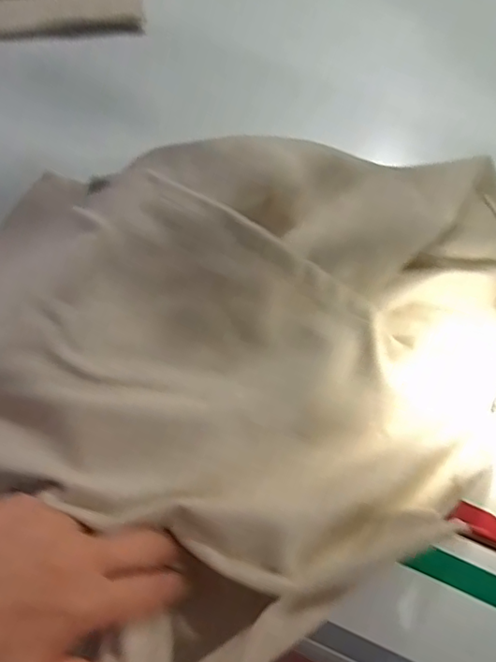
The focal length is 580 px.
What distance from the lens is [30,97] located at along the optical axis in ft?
1.510

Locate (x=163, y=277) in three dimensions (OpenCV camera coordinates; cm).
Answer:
(-4.4, -2.5, 30.8)

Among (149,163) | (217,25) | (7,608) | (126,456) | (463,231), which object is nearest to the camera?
(7,608)

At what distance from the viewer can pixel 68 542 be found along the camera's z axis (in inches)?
9.72

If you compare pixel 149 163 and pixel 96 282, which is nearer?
pixel 96 282

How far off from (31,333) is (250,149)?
0.168 metres

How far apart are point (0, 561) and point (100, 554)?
44 millimetres

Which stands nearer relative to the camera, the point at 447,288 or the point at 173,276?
the point at 173,276

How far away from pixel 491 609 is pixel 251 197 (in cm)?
27.3

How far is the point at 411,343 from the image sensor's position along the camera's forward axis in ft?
1.186

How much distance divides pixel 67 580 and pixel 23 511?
36 millimetres

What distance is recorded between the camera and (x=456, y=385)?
35.2cm

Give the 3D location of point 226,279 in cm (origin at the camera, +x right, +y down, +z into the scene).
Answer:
(-1.1, -2.4, 31.5)

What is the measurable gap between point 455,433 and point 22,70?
0.394 metres

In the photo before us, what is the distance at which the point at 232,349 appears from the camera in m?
0.315

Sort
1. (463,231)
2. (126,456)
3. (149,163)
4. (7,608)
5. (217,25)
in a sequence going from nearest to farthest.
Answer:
(7,608), (126,456), (149,163), (463,231), (217,25)

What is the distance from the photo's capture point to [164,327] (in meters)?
0.307

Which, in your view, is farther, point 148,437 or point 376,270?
point 376,270

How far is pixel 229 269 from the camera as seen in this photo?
315 millimetres

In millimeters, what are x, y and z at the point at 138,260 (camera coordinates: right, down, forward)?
(-56, -33, 306)

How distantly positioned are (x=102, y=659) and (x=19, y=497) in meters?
0.086

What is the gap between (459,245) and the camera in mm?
382

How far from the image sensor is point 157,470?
0.294 meters
